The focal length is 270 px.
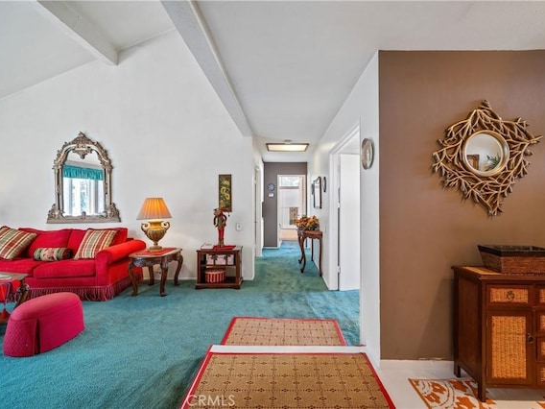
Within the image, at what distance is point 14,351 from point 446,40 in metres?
4.02

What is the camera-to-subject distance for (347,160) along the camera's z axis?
12.3ft

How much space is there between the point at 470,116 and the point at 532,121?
46cm

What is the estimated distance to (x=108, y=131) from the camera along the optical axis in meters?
4.53

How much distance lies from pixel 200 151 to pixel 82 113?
1.99 metres

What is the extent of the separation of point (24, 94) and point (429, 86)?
5.87 metres

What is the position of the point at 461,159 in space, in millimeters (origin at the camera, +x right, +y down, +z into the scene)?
(1337, -316, 1886)

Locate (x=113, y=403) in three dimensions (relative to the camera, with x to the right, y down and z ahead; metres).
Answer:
(-0.97, 1.22, 1.71)

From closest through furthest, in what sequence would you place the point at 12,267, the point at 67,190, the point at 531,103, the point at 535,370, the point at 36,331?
the point at 535,370 → the point at 531,103 → the point at 36,331 → the point at 12,267 → the point at 67,190

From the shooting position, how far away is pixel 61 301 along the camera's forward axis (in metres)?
2.53

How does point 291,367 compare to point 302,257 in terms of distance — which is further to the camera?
point 302,257

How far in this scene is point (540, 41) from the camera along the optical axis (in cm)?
181

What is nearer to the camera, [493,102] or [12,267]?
[493,102]

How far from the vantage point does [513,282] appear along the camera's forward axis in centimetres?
156

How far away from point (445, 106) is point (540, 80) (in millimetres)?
708

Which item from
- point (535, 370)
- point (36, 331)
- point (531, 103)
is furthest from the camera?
point (36, 331)

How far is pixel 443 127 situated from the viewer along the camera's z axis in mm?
1919

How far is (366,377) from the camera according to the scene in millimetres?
1843

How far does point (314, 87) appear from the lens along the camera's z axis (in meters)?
2.64

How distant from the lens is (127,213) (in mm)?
4534

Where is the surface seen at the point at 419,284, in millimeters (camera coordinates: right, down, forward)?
(1068, 580, 1939)

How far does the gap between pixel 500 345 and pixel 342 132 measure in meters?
2.34

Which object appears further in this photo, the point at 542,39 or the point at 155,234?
the point at 155,234
